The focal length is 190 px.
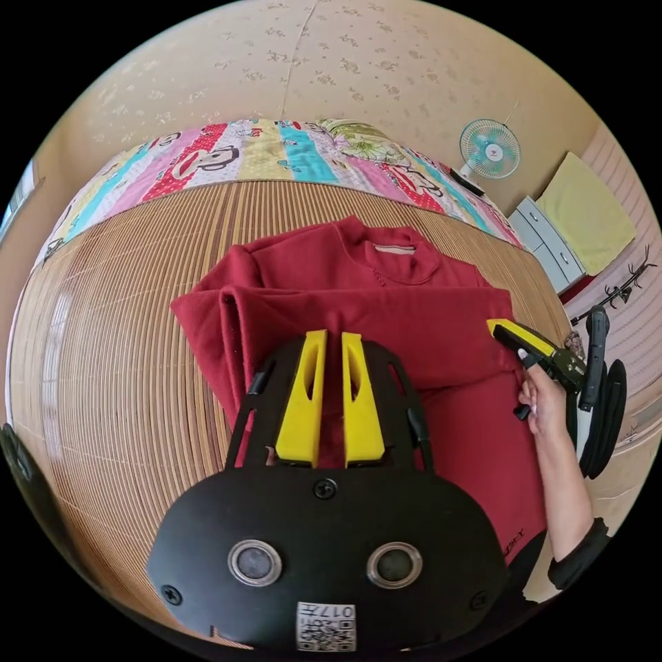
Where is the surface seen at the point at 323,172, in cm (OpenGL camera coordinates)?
(-3.1, 46.0, -42.7)

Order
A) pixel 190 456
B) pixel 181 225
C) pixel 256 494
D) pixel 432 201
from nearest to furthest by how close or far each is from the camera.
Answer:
1. pixel 256 494
2. pixel 190 456
3. pixel 181 225
4. pixel 432 201

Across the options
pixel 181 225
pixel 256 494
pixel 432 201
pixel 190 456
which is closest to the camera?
pixel 256 494

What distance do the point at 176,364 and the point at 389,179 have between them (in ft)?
2.555

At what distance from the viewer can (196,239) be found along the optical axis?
0.232 meters

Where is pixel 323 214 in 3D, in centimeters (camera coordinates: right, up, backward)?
(-2.1, 22.8, -31.9)

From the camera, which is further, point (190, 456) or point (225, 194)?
point (225, 194)

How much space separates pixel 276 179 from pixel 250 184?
63mm

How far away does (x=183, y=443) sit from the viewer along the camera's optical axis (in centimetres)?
14.0

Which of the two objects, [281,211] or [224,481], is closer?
[224,481]

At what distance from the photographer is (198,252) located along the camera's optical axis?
0.736 feet

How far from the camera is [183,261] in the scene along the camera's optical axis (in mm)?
214

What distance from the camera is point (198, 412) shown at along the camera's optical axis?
158mm

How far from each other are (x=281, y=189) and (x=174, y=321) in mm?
333

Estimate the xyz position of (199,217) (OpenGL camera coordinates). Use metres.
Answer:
(-0.235, 0.207, -0.250)

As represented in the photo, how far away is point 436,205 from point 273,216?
56.2 cm

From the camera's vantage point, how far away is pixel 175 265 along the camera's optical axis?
20.8cm

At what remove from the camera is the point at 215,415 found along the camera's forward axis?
0.162 metres

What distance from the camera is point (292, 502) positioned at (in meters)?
0.042

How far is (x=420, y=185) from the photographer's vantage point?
0.583m

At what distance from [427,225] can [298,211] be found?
33.8 cm
